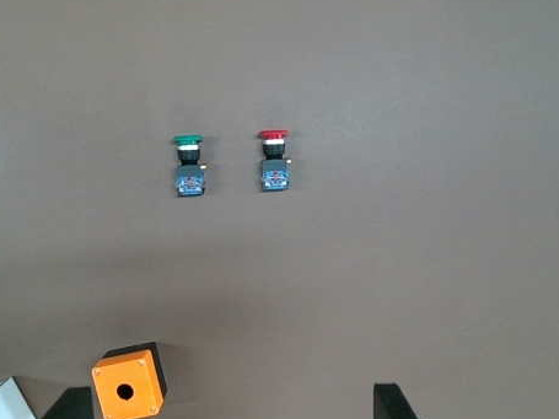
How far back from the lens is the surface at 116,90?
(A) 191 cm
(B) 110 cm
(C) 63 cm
C
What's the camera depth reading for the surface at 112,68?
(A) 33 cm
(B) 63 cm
B
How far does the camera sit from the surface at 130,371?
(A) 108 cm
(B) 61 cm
B
